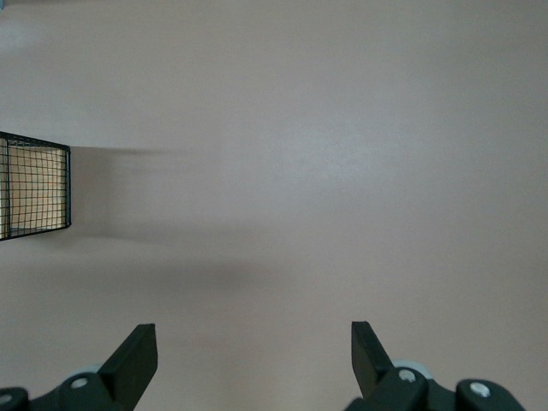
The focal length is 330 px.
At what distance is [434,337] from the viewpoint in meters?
0.645

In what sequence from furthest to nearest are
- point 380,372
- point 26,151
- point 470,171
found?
point 470,171 > point 26,151 > point 380,372

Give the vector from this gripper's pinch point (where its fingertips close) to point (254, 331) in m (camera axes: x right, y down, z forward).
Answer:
(-0.031, 0.185, 0.484)

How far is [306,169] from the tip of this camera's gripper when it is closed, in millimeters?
486

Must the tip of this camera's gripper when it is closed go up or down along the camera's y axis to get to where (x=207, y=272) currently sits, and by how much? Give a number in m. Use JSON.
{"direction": "down", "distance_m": 0.068}

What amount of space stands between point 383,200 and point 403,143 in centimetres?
11.4

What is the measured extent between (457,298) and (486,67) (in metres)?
0.440

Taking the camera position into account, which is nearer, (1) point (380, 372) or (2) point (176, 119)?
(1) point (380, 372)

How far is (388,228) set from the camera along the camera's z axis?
0.632m

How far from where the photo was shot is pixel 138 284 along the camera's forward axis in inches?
25.40

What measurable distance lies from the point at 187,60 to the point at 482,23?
0.548 metres

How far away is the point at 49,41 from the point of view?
0.618 meters

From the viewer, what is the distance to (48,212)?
23.18 inches

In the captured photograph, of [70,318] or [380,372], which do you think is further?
[70,318]

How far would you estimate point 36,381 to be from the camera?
2.166ft

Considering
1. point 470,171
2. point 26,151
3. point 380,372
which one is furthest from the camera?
point 470,171

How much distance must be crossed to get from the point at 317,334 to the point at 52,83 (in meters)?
0.699

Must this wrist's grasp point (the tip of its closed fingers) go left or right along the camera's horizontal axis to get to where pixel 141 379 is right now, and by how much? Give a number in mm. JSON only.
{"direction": "left", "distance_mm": 44}

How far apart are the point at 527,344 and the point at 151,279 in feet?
2.442

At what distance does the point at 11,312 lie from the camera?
65.1cm

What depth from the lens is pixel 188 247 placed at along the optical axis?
639 millimetres

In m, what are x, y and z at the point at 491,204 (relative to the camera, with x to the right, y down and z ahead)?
(0.409, -0.005, 0.626)

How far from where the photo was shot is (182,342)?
0.652m

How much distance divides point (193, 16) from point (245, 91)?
0.552 ft

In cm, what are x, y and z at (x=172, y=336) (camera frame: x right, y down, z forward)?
(-20.5, 25.7, 65.1)

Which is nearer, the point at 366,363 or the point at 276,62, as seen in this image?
the point at 366,363

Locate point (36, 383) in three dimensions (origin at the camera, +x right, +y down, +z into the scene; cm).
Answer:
(-48.2, 35.4, 66.0)
